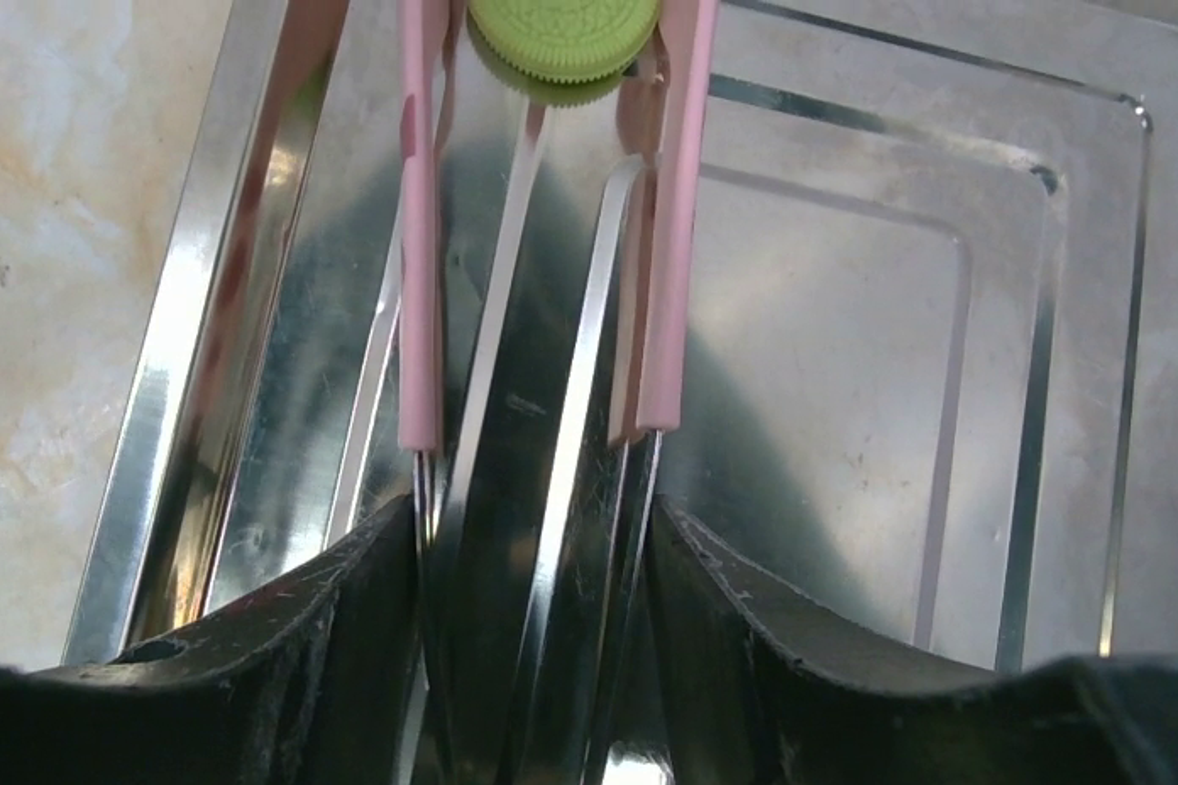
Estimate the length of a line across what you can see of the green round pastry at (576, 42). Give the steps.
Real size ≈ 3.4 cm
Endpoints: (486, 42), (645, 42)
Apparent size = 645 - 486 = 159 px
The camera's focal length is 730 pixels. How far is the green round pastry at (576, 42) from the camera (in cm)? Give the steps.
Distance from the camera = focal length × real size / apparent size = 730 × 3.4 / 159 = 15.6 cm
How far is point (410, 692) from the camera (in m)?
0.149
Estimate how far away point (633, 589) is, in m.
0.156
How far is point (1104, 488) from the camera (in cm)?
16.8
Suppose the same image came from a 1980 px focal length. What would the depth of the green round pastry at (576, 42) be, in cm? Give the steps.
Distance from the camera = focal length × real size / apparent size = 1980 × 3.4 / 159 = 42.3 cm
